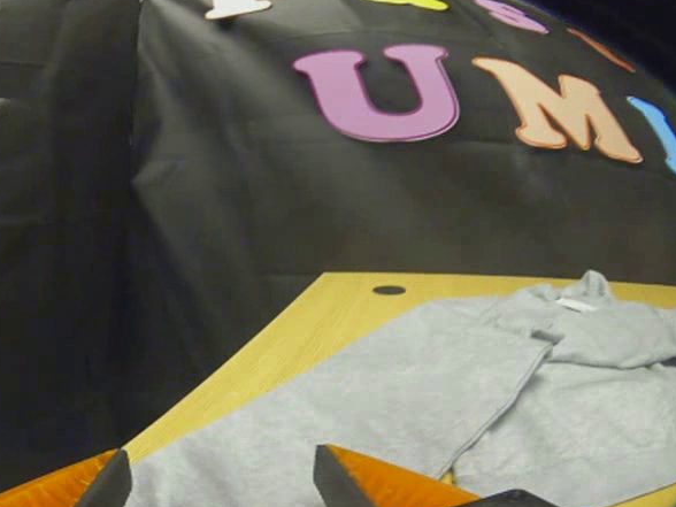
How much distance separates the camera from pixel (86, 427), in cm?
42.6
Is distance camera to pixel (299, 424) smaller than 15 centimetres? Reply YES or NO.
NO.
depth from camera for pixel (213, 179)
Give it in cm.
71.7
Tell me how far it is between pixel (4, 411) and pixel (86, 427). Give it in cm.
16.4
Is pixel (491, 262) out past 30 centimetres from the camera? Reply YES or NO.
YES.
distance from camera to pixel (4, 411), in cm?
29.4
